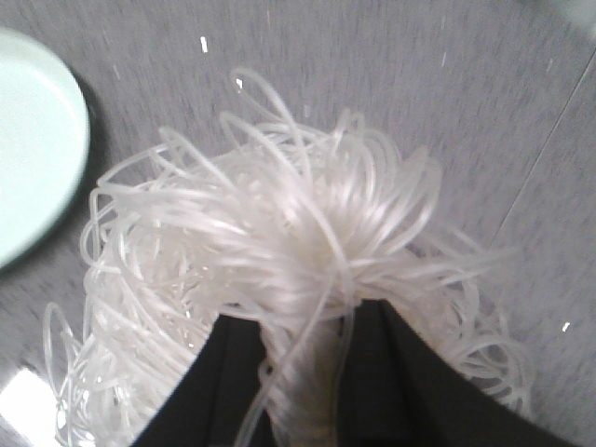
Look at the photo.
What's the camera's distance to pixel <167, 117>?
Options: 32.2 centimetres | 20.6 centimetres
32.2 centimetres
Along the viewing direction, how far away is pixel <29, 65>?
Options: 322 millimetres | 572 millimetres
322 millimetres
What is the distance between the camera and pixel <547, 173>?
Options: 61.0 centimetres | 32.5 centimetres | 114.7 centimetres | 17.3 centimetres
32.5 centimetres
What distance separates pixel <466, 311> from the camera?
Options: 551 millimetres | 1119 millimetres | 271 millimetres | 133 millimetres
271 millimetres
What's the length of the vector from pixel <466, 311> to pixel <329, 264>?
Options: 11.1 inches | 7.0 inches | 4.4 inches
7.0 inches
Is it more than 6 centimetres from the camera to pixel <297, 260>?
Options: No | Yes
Yes
